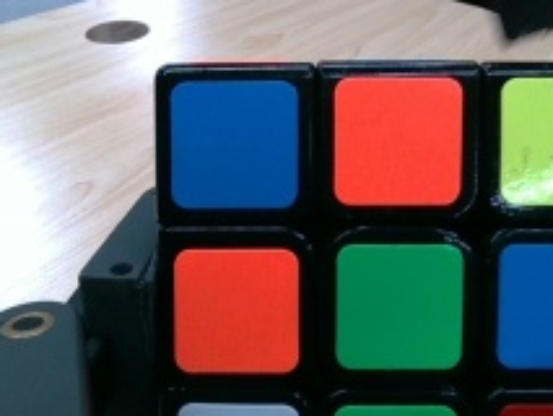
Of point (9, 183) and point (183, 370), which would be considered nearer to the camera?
point (183, 370)

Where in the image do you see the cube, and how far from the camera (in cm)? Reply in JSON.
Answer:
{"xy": [398, 287], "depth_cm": 6.7}

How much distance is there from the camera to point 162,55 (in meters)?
0.41

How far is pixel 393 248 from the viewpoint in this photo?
67mm

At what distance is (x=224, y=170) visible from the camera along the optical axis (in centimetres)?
7.0

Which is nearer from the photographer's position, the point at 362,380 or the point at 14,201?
the point at 362,380

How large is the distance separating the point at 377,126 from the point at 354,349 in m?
0.03

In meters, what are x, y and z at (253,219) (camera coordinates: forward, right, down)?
(0.070, -0.003, 0.001)

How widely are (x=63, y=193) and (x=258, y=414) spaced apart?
0.783 ft

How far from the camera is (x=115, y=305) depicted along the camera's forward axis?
0.07 metres

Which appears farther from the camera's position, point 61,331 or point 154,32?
point 154,32

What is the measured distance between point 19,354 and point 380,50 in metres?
0.39

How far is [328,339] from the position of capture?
2.72 inches

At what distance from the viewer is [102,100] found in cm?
36.2

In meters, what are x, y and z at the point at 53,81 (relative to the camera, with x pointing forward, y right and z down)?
(0.385, -0.149, -0.085)

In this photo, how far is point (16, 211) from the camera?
0.897 feet

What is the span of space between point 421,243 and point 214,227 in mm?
26

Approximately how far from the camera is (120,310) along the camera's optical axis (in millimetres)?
74
